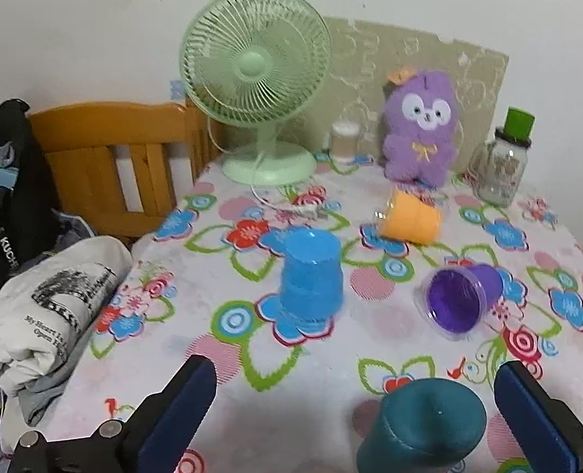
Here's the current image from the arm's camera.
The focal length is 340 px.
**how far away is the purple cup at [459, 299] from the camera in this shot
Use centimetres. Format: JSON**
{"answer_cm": 34.7}

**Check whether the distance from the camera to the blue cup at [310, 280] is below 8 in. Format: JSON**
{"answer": false}

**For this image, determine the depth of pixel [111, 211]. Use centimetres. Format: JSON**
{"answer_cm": 83.5}

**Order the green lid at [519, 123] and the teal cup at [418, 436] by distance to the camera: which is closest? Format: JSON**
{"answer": "teal cup"}

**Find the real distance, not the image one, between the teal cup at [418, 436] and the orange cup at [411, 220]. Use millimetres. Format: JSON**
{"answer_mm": 311}

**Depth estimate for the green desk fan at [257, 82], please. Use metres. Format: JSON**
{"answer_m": 0.430}

